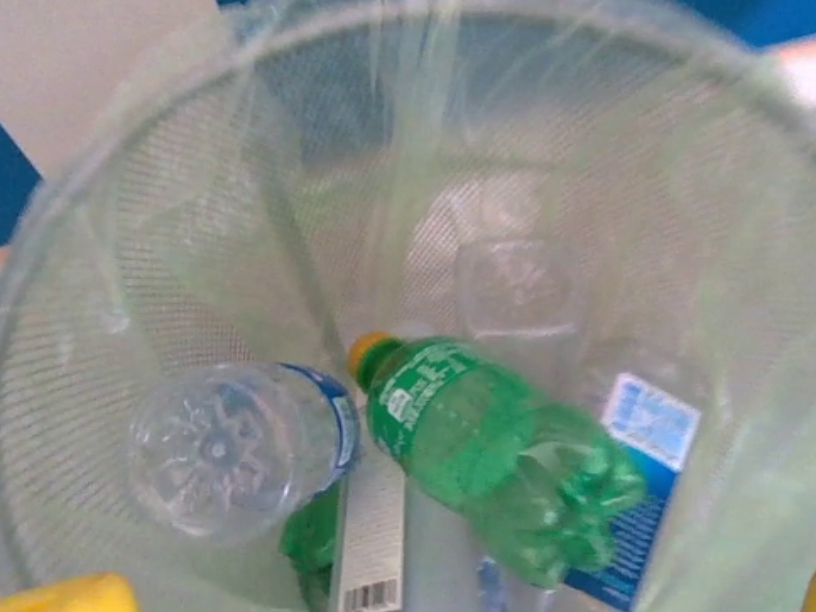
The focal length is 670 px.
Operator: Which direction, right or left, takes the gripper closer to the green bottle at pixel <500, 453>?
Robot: Right.
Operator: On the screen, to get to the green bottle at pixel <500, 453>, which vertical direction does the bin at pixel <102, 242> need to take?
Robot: Down.
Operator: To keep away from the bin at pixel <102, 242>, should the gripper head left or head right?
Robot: Right.
